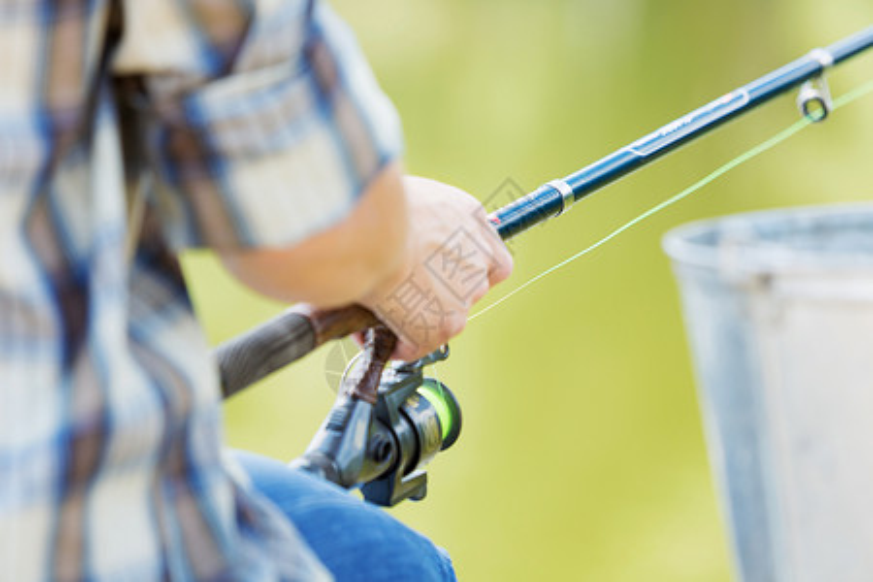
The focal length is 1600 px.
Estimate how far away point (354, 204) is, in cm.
80.2
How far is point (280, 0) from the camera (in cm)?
76.7
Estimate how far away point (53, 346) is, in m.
0.764
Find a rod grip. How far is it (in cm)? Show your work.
Location: (284, 342)
Edges: (220, 371), (365, 309)
Apparent size = √((365 − 220)² + (371 − 309)²) = 158 px
Real size ≈ 10.0 cm
Distance from the camera = focal length × real size ÷ apparent size = 1600 × 10.0 ÷ 158 = 101.3 cm
